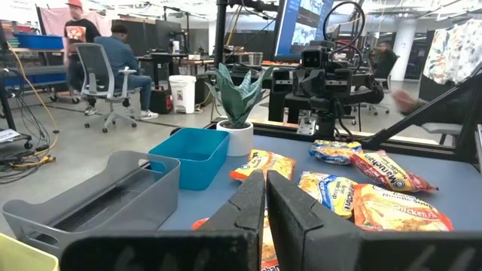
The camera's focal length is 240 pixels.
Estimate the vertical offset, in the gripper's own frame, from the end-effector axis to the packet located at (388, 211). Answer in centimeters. down by 16.8 cm
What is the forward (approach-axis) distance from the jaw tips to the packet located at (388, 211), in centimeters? 20.3 cm
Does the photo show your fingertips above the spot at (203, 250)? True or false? true
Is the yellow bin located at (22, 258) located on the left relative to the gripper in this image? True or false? true
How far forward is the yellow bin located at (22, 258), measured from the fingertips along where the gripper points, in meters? 0.096 m
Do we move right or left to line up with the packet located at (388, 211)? right
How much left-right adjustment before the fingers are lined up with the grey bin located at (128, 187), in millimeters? left by 224 mm
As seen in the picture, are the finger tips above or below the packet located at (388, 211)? above
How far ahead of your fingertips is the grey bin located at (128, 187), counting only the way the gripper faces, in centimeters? 29.5 cm
